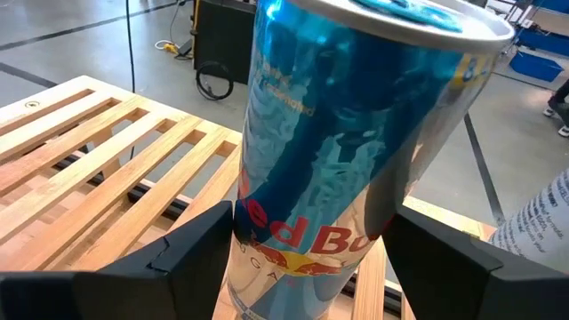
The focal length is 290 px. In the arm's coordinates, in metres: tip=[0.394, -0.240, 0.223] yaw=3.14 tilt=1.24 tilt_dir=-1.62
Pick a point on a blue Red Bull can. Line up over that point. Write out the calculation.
Blue Red Bull can: pixel (347, 151)
Spot straight below the gripper: (285, 289)
Error right in the picture ≈ -0.003 m
Error up in the picture ≈ -0.022 m, ignoring height (the point only appears above the landing spot because of the viewpoint)
Picture right, in the arm's axes = (cos(yaw), sin(yaw)) = (cos(3.14), sin(3.14)) = (-1.000, 0.002)
Picture up, in the arm's axes = (-sin(yaw), cos(yaw)) = (-0.002, -1.000)
Move = error right · picture right + error up · picture up = -0.003 · (-1.000, 0.002) + (-0.022) · (-0.002, -1.000) = (0.003, 0.022) m
Target = tip + move = (0.394, -0.240) + (0.003, 0.022) = (0.397, -0.218) m
Length of the move = √(0.003² + 0.022²) = 0.022 m
Lined up already (within 0.02 m)? 0.022 ≥ 0.02, so no
